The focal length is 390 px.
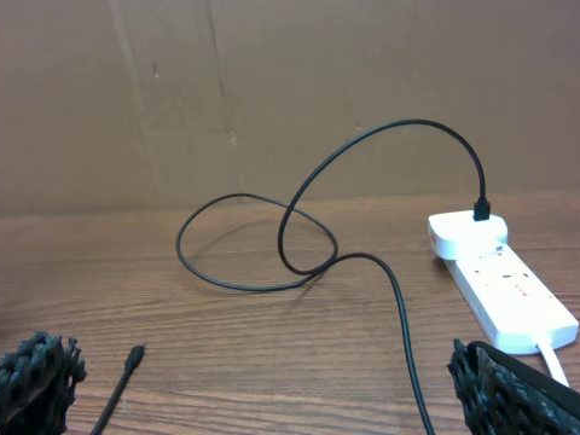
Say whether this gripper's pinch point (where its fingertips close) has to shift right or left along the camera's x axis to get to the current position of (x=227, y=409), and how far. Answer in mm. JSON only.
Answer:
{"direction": "left", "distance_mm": 43}

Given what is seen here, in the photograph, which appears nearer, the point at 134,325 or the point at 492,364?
the point at 492,364

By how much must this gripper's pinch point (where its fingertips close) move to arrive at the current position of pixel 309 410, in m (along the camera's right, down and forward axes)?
(0.019, 0.106, 0.192)

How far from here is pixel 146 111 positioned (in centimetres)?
60.1

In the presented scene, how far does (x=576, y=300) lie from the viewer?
36.0 cm

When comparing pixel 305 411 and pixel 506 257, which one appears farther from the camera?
pixel 506 257

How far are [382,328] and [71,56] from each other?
0.585 m

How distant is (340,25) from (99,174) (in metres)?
0.458

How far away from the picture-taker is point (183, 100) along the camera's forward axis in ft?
1.923

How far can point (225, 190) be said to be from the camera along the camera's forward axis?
643mm

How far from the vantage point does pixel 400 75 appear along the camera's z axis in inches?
20.89

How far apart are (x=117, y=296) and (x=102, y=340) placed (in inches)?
2.84

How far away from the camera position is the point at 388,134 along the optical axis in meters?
0.568

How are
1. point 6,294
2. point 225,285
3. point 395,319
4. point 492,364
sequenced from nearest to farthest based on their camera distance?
point 492,364 → point 395,319 → point 225,285 → point 6,294

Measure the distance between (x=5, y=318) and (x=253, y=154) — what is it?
38.5cm

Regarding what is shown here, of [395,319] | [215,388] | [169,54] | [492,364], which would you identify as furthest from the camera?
[169,54]

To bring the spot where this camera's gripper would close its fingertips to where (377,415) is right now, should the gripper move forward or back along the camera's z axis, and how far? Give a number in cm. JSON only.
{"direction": "forward", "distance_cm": 18.3}

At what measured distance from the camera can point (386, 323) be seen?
361 millimetres

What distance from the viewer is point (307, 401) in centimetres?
29.4

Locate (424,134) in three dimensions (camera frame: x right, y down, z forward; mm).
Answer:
(190, -117, 562)

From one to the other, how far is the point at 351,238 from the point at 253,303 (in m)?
0.164

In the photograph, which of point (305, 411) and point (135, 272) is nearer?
point (305, 411)

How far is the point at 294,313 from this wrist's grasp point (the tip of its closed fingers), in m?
0.298

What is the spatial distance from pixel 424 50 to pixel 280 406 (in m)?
0.458

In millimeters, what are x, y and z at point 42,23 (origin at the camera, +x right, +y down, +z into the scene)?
(-370, -290, 564)

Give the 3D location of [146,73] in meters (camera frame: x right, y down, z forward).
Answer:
(-0.215, -0.216, 0.575)

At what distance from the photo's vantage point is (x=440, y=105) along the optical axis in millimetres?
541
